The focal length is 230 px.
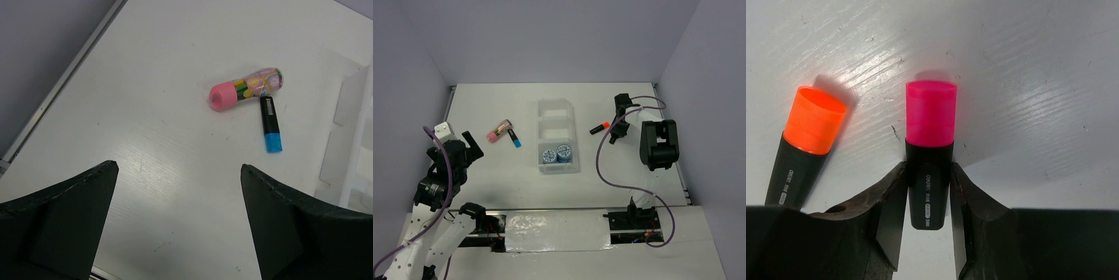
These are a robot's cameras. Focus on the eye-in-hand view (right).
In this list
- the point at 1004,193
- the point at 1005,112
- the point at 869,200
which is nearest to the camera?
the point at 869,200

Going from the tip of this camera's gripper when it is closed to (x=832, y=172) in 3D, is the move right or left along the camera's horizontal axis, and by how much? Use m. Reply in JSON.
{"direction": "left", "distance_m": 0.066}

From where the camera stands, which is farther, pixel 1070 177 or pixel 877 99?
pixel 1070 177

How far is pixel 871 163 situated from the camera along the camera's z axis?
0.150m

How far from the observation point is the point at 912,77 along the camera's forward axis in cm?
12.2

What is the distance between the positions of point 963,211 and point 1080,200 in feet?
0.409

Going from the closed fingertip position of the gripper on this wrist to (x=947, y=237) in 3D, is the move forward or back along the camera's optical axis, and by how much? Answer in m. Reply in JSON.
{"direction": "forward", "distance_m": 0.034}

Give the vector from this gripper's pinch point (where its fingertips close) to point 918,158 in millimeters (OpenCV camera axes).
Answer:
(-5, -8, -21)

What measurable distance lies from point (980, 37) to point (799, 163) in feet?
0.406

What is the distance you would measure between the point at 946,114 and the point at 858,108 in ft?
0.172

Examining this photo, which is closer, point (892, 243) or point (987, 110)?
point (892, 243)

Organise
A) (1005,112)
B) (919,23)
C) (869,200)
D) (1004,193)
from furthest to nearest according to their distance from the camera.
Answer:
(1004,193), (1005,112), (919,23), (869,200)

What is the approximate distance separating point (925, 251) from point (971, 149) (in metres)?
0.107

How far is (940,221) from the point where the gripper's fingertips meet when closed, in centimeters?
3.7

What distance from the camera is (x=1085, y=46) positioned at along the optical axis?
0.110m

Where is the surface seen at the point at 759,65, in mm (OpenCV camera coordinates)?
(-96, -40, 122)

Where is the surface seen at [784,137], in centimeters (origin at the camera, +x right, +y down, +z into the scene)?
(-8.7, 0.0, 12.8)

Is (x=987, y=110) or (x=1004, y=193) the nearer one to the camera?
(x=987, y=110)

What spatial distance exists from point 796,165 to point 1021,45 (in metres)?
0.143

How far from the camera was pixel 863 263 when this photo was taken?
0.211ft

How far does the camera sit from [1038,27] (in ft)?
0.352

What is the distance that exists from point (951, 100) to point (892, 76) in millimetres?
35

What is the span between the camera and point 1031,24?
0.107 meters

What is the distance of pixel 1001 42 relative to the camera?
0.366 ft

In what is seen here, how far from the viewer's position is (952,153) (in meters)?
0.139

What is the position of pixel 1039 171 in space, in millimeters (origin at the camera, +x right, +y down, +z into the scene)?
(66, 21, 147)

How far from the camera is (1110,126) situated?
0.427 ft
